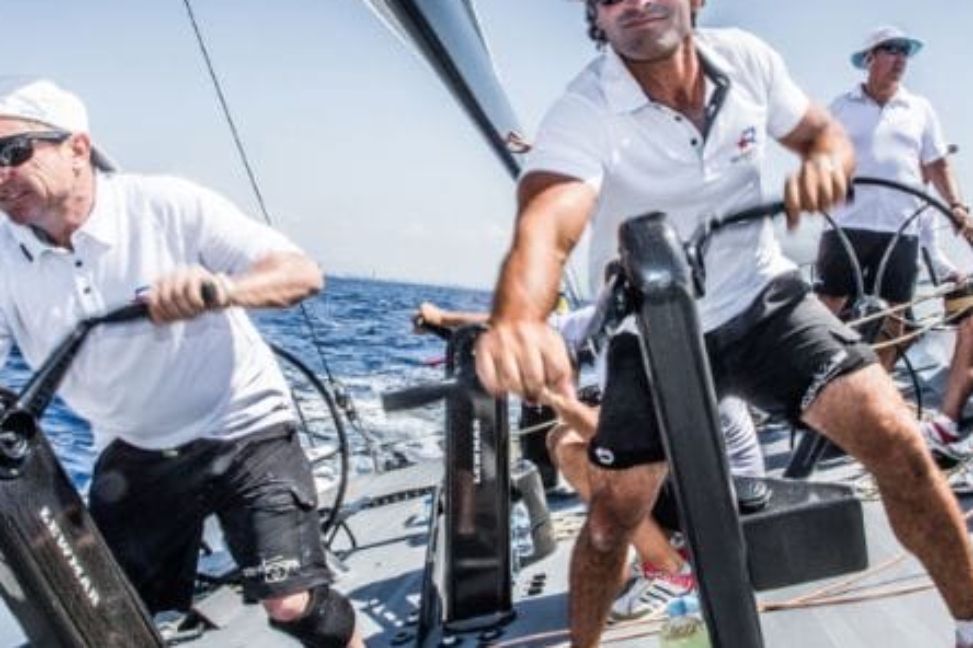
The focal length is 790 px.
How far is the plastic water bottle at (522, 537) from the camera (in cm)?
355.1
